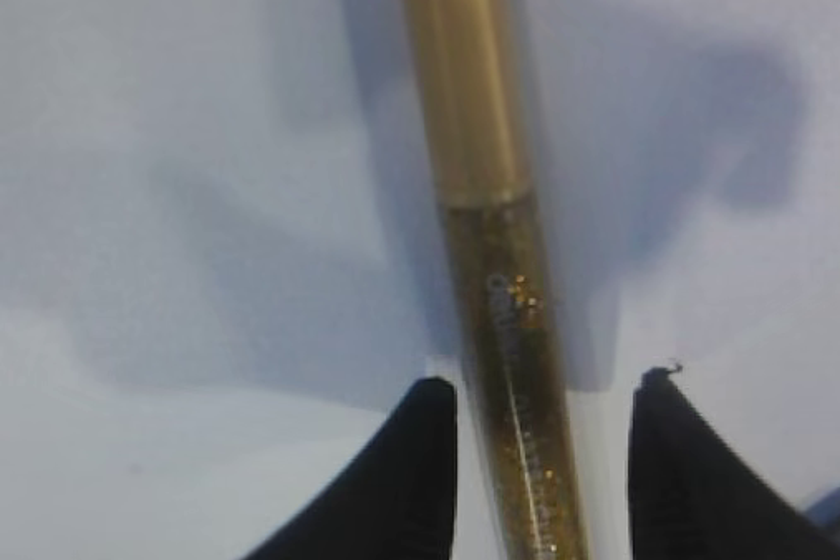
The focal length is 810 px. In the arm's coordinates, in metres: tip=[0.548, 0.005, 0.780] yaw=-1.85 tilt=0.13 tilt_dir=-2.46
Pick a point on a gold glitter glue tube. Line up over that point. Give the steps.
Gold glitter glue tube: at (496, 299)
Spot straight below the gripper: (544, 426)
Gap right in the image: about -0.007 m
Gap up in the image: about 0.023 m
Image right, in the arm's axes = (cos(yaw), sin(yaw)) = (cos(-1.85), sin(-1.85)) = (-0.276, -0.961)
Image up, in the arm's axes = (-sin(yaw), cos(yaw)) = (0.961, -0.276)
Move = gap right * image right + gap up * image up = -0.007 * (-0.276, -0.961) + 0.023 * (0.961, -0.276) = (0.024, 0.000) m
Goal = tip + move = (0.548, 0.005) + (0.024, 0.000) = (0.572, 0.005) m
Distance to move = sqrt(0.024^2 + 0.000^2) = 0.024 m
Lined up before moving (within 0.02 m)? 0.024 >= 0.02, so no
